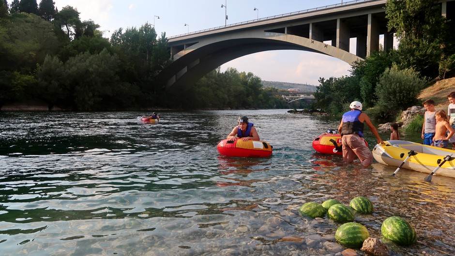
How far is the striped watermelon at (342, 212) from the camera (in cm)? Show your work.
Endpoints: (327, 213), (353, 213)
Real span ≈ 33.6 cm
Span in pixels = 353 - 327 = 26 px
Focal length ≈ 340 px
Distance = focal length * real span / span in pixels = 340 * 33.6 / 26 = 439.4 cm
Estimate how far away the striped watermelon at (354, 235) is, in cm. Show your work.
Endpoints: (334, 235), (369, 235)
Real span ≈ 36.3 cm
Span in pixels = 369 - 334 = 35 px
Distance = focal length * real span / span in pixels = 340 * 36.3 / 35 = 352.6 cm
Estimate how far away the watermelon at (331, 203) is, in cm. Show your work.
Endpoints: (322, 206), (337, 200)
Real span ≈ 21.8 cm
Span in pixels = sqrt((337 - 322)^2 + (206 - 200)^2) = 16 px
Distance = focal length * real span / span in pixels = 340 * 21.8 / 16 = 463.2 cm
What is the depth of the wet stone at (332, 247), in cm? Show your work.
Endpoints: (323, 243), (342, 250)
Real span ≈ 21.0 cm
Span in pixels = sqrt((342 - 323)^2 + (250 - 243)^2) = 20 px
Distance = focal length * real span / span in pixels = 340 * 21.0 / 20 = 357.0 cm
